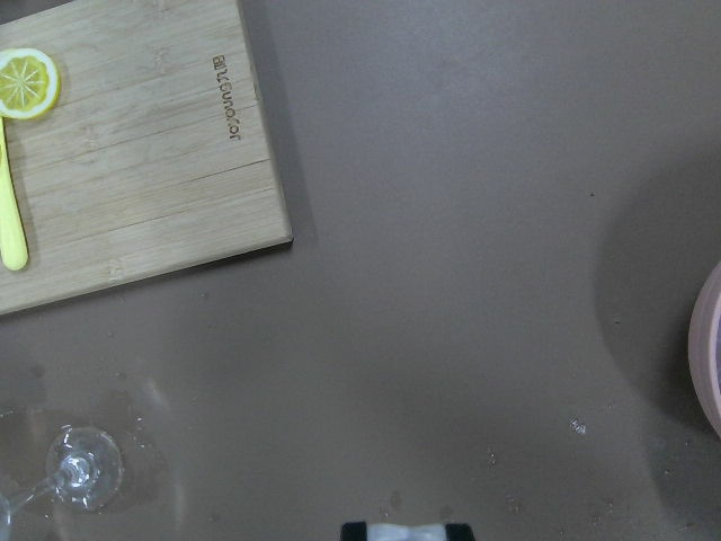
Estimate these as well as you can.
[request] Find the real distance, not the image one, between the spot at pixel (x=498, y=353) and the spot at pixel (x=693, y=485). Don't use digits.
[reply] One hundred sixty-two millimetres.
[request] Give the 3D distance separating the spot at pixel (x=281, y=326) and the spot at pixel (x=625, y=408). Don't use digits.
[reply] Two hundred sixty-four millimetres.
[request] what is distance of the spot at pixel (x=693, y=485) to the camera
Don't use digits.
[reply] Three hundred sixty-eight millimetres.
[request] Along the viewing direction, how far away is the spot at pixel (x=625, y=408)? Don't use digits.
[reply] Three hundred seventy-seven millimetres.
